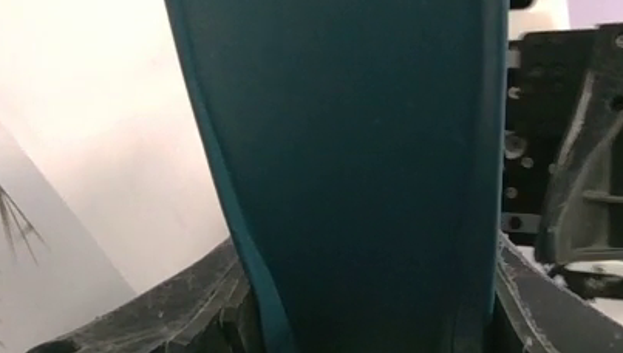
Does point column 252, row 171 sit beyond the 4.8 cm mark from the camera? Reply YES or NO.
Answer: YES
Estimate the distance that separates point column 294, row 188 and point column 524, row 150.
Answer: 23.9 cm
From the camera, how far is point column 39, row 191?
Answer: 36.8 cm
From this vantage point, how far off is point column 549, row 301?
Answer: 8.8 cm
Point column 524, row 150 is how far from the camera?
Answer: 30.7 cm
